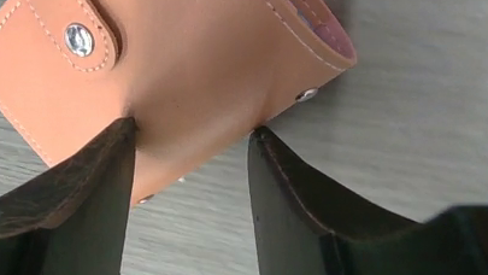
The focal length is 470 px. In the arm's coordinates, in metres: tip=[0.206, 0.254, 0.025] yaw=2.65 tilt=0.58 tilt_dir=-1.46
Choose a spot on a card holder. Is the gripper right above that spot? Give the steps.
Card holder: at (163, 11)
Going straight down, the gripper lands at: (189, 134)
Error right in the picture: about -0.002 m
Error up in the picture: about 0.043 m
Picture right, in the arm's axes = (cos(yaw), sin(yaw)) = (cos(2.65), sin(2.65)) = (-0.882, 0.472)
Picture up, in the arm's axes = (-sin(yaw), cos(yaw)) = (-0.472, -0.882)
Move = error right * picture right + error up * picture up = -0.002 * (-0.882, 0.472) + 0.043 * (-0.472, -0.882) = (-0.019, -0.039) m
Goal = tip + move = (0.206, 0.254) + (-0.019, -0.039) = (0.187, 0.215) m
Distance to move = sqrt((-0.019)^2 + (-0.039)^2) = 0.043 m
Lined up (within 0.02 m)? 0.043 >= 0.02, so no
